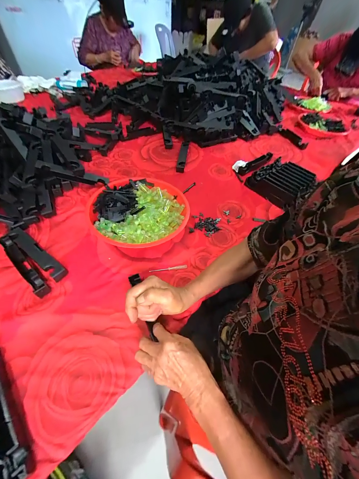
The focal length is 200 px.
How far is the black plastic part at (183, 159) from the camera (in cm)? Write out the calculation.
Edge pixels: (185, 141), (179, 172)
Physical size across the line of sight: about 12.9 cm
Size in the image = sqrt((185 - 179)^2 + (172 - 141)^2) = 32 px
Depth = focal length * physical size / size in the image = 200 * 12.9 / 32 = 80.6 cm
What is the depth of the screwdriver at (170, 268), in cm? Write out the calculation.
Edge pixels: (149, 272), (187, 266)
Physical size across the line of sight: about 9.2 cm
Size in the image = sqrt((187 - 149)^2 + (272 - 266)^2) = 38 px
Depth = focal length * physical size / size in the image = 200 * 9.2 / 38 = 48.4 cm
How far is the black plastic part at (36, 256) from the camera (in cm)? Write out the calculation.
Edge pixels: (11, 230), (63, 277)
Physical size across the line of sight: about 16.3 cm
Size in the image = sqrt((63 - 11)^2 + (277 - 230)^2) = 70 px
Depth = focal length * physical size / size in the image = 200 * 16.3 / 70 = 46.6 cm
